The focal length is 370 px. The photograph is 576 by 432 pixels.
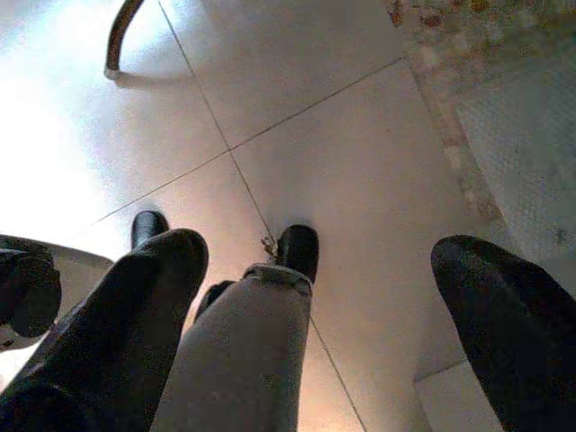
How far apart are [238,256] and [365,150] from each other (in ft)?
0.929

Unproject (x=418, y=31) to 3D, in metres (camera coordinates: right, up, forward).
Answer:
(0.215, 0.296, 0.598)

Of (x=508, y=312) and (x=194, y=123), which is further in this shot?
(x=194, y=123)

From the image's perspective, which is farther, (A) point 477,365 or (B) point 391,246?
(B) point 391,246

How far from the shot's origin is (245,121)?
62.0 cm

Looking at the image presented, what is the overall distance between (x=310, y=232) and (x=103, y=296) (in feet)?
1.824

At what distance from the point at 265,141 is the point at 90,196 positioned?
12.91 inches

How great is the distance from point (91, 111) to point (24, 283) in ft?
1.427

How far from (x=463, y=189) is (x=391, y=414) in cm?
40.7

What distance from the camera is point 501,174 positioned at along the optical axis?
575 mm

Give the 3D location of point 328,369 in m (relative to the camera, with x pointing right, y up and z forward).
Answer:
(0.070, -0.279, 0.643)

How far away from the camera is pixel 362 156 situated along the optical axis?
612 mm

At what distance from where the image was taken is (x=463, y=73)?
58.9 cm

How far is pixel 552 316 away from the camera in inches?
2.48

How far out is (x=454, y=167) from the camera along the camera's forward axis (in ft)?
1.946

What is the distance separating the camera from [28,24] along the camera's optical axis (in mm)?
638

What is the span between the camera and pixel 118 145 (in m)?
0.637

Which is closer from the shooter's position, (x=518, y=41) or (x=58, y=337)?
(x=58, y=337)

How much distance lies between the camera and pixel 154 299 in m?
0.070

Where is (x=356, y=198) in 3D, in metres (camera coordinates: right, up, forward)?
(0.116, 0.022, 0.616)

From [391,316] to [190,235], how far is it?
58.5 cm
